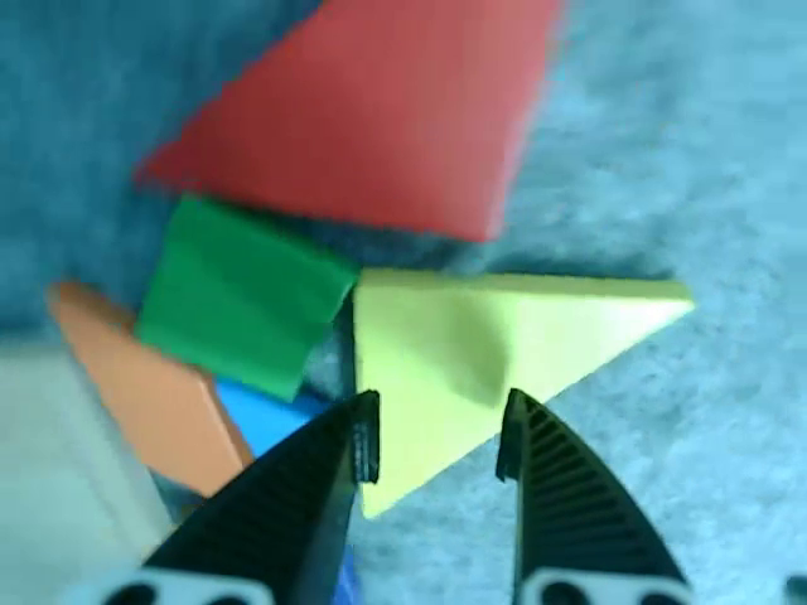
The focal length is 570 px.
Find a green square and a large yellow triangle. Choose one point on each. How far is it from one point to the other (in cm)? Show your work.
Green square: at (245, 296), depth ≈ 11.5 cm
Large yellow triangle: at (444, 343), depth ≈ 12.1 cm
Difference across the image ≈ 4.2 cm
Depth difference = 12.1 − 11.5 = 0.6 cm
Total distance = √(difference across the image² + depth difference²) = √(4.2² + 0.6²) = 4.2 cm
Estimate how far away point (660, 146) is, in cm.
10.7
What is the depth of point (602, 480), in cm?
9.3
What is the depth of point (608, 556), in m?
0.079
